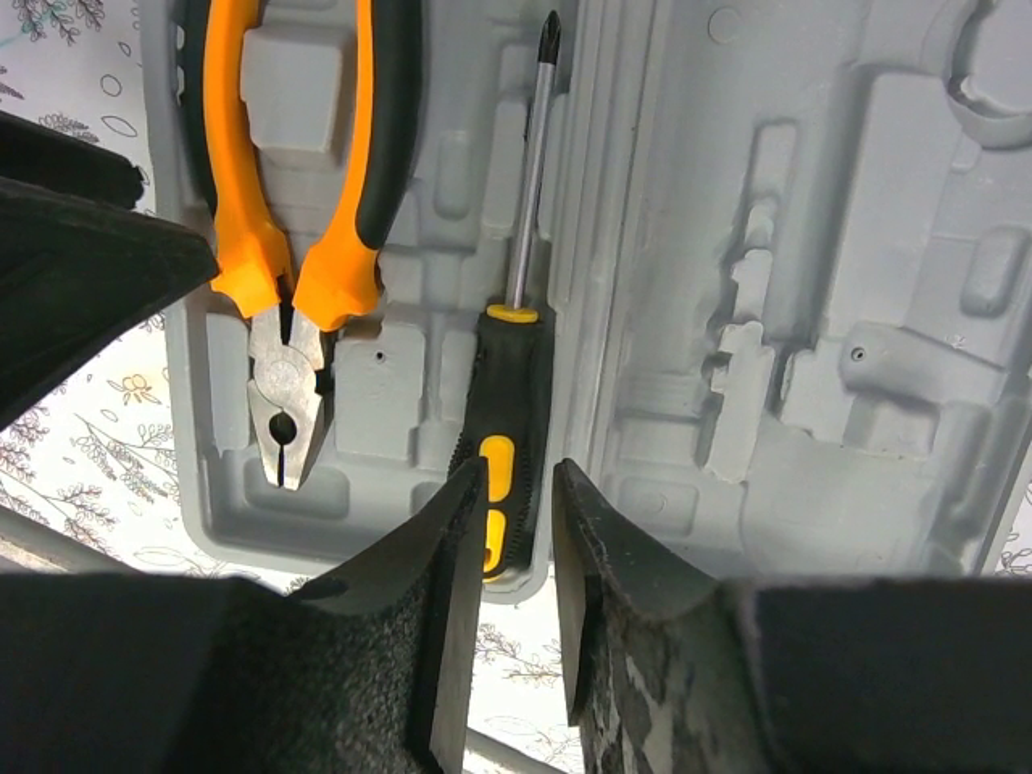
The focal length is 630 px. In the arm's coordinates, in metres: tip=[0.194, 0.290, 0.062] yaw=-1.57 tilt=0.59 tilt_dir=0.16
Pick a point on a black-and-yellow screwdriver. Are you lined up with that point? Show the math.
Black-and-yellow screwdriver: pixel (510, 382)
Spot straight below the gripper: (533, 422)
Gap right in the picture ≈ -0.006 m
Gap up in the picture ≈ 0.013 m
Picture right, in the arm's axes = (cos(yaw), sin(yaw)) = (cos(-1.57), sin(-1.57)) = (0.001, -1.000)
Picture up, in the arm's axes = (-sin(yaw), cos(yaw)) = (1.000, 0.001)
Move = gap right · picture right + gap up · picture up = -0.006 · (0.001, -1.000) + 0.013 · (1.000, 0.001) = (0.013, 0.006) m
Target = tip + move = (0.194, 0.290) + (0.013, 0.006) = (0.207, 0.296) m
Length of the move = √(0.013² + 0.006²) = 0.014 m
Lined up (within 0.02 m)? 0.014 < 0.02, so yes
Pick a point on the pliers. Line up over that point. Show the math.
Pliers: pixel (295, 313)
Spot straight below the gripper: (533, 422)
Gap right in the picture ≈ -0.069 m
Gap up in the picture ≈ 0.032 m
Picture right, in the arm's axes = (cos(yaw), sin(yaw)) = (cos(-1.57), sin(-1.57)) = (0.001, -1.000)
Picture up, in the arm's axes = (-sin(yaw), cos(yaw)) = (1.000, 0.001)
Move = gap right · picture right + gap up · picture up = -0.069 · (0.001, -1.000) + 0.032 · (1.000, 0.001) = (0.032, 0.069) m
Target = tip + move = (0.194, 0.290) + (0.032, 0.069) = (0.226, 0.359) m
Length of the move = √(0.032² + 0.069²) = 0.076 m
Lined up to begin with (within 0.02 m)? 0.076 ≥ 0.02, so no
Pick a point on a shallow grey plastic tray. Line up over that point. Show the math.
Shallow grey plastic tray: pixel (786, 208)
Spot straight below the gripper: (533, 422)
Gap right in the picture ≈ 0.070 m
Gap up in the picture ≈ 0.060 m
Picture right, in the arm's axes = (cos(yaw), sin(yaw)) = (cos(-1.57), sin(-1.57)) = (0.001, -1.000)
Picture up, in the arm's axes = (-sin(yaw), cos(yaw)) = (1.000, 0.001)
Move = gap right · picture right + gap up · picture up = 0.070 · (0.001, -1.000) + 0.060 · (1.000, 0.001) = (0.060, -0.070) m
Target = tip + move = (0.194, 0.290) + (0.060, -0.070) = (0.254, 0.220) m
Length of the move = √(0.060² + (-0.070)²) = 0.092 m
Lined up to begin with (within 0.02 m)? 0.092 ≥ 0.02, so no
